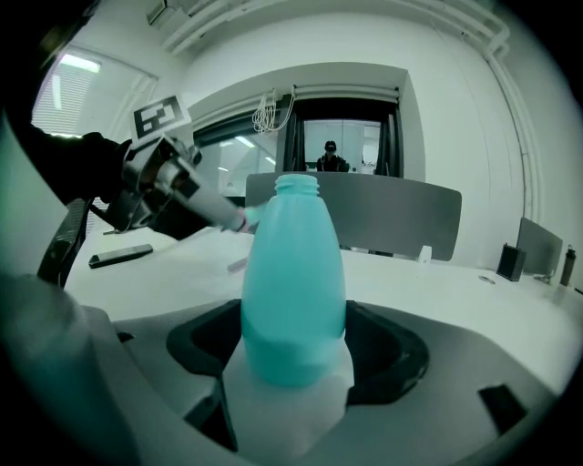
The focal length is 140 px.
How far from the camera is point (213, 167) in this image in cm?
143.6

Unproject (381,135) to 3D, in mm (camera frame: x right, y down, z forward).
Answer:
(673, -754, 802)

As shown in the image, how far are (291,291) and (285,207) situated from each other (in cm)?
4.5

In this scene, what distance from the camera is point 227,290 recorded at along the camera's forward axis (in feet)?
0.619

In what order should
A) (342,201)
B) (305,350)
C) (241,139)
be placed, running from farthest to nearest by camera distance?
(241,139)
(342,201)
(305,350)

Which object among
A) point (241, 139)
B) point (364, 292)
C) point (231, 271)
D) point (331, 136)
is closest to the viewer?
point (364, 292)

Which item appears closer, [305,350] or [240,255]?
[305,350]

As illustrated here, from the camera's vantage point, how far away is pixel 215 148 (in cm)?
135.5

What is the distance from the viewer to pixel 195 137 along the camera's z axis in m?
1.315

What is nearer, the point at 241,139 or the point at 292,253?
the point at 292,253

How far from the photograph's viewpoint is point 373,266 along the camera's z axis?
319 mm

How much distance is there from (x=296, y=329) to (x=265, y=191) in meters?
0.498

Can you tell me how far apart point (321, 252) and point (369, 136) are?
132.1 cm

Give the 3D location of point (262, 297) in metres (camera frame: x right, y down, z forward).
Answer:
(-0.016, 0.033, 0.068)

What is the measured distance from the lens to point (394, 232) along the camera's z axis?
36.8 centimetres

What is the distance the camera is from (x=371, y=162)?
3.163 feet

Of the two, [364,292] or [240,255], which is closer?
[364,292]

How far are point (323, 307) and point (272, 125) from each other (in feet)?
3.529

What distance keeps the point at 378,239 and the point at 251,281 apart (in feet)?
1.414

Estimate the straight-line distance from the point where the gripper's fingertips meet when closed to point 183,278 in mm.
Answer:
204

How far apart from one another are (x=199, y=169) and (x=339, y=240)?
1860 mm

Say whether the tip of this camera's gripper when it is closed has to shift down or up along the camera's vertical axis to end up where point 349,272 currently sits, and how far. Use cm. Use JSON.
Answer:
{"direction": "down", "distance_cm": 3.0}

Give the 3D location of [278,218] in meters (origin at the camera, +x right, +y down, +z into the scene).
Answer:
(-0.008, -0.009, 0.076)

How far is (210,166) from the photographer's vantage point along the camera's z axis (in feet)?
4.708

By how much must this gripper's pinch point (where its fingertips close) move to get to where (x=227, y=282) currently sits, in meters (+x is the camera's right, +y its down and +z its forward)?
(-0.102, 0.027, 0.104)

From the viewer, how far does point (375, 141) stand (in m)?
0.903

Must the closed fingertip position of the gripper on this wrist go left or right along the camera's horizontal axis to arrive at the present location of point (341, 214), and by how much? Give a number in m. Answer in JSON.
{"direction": "right", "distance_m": 0.160}
